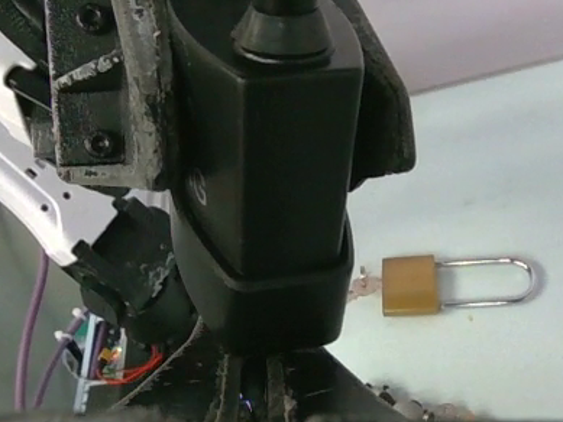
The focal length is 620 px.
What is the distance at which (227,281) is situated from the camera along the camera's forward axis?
0.307 ft

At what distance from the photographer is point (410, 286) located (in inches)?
20.80

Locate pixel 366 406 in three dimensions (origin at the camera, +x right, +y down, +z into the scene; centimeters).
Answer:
(1.1, 2.5, 7.8)

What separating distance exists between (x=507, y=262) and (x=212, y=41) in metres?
0.500

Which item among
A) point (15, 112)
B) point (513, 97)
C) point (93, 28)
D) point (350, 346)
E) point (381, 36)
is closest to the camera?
point (93, 28)

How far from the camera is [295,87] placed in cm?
7.8

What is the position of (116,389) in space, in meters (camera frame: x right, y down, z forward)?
(-0.148, 0.160, 0.549)

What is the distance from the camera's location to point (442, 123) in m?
0.673

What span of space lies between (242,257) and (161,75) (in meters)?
0.029

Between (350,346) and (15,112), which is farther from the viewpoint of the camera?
(350,346)

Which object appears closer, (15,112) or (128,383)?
(15,112)

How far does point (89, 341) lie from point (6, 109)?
1.094 ft

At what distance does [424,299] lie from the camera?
0.519 metres

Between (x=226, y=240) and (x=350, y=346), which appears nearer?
(x=226, y=240)

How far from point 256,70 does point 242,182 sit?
0.015m

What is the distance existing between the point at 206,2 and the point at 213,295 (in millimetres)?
44

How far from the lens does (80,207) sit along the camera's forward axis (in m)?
0.459

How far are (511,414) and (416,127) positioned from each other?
327mm

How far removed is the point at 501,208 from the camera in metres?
0.578

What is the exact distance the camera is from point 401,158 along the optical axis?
0.093 meters

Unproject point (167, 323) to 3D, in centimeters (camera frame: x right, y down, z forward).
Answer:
(-9.9, 9.7, 53.5)

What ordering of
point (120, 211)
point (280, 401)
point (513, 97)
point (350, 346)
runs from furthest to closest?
point (513, 97), point (350, 346), point (120, 211), point (280, 401)

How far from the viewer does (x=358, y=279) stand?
562 mm
